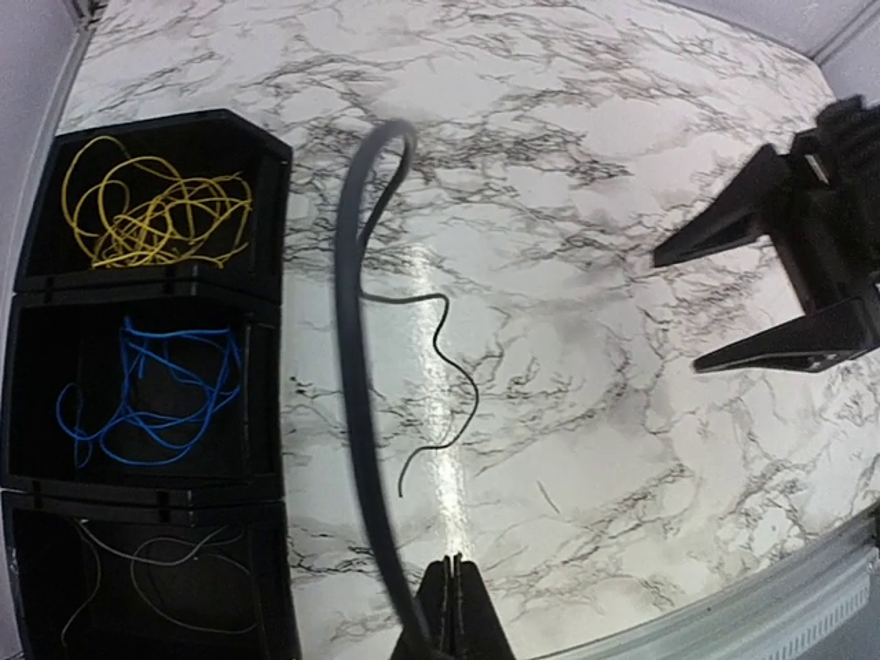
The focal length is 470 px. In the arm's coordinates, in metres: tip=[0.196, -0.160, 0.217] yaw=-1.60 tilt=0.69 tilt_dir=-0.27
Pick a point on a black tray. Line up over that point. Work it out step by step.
Black tray: at (62, 343)
Spot straight below the gripper: (395, 493)
Error right in the picture ≈ -0.240 m
Error up in the picture ≈ 0.089 m
Picture right, in the arm's axes = (cos(yaw), sin(yaw)) = (cos(-1.60), sin(-1.60)) = (-0.029, -1.000)
Picture up, in the arm's axes = (-sin(yaw), cos(yaw)) = (1.000, -0.029)
Move = error right × picture right + error up × picture up = -0.240 × (-0.029, -1.000) + 0.089 × (1.000, -0.029) = (0.096, 0.237) m
Goal = tip + move = (0.196, -0.160) + (0.096, 0.237) = (0.292, 0.077) m
Length of the move = √(0.096² + 0.237²) = 0.256 m
Already lined up (within 0.02 m)? 0.256 ≥ 0.02, so no
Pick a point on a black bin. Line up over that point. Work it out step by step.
Black bin: at (212, 143)
Spot straight below the gripper: (395, 493)
Error right in the picture ≈ -0.134 m
Error up in the picture ≈ 0.225 m
Picture right, in the arm's axes = (cos(yaw), sin(yaw)) = (cos(-1.60), sin(-1.60)) = (-0.029, -1.000)
Picture up, in the arm's axes = (-sin(yaw), cos(yaw)) = (1.000, -0.029)
Move = error right × picture right + error up × picture up = -0.134 × (-0.029, -1.000) + 0.225 × (1.000, -0.029) = (0.229, 0.127) m
Goal = tip + move = (0.196, -0.160) + (0.229, 0.127) = (0.425, -0.033) m
Length of the move = √(0.229² + 0.127²) = 0.262 m
Already lined up (within 0.02 m)? 0.262 ≥ 0.02, so no
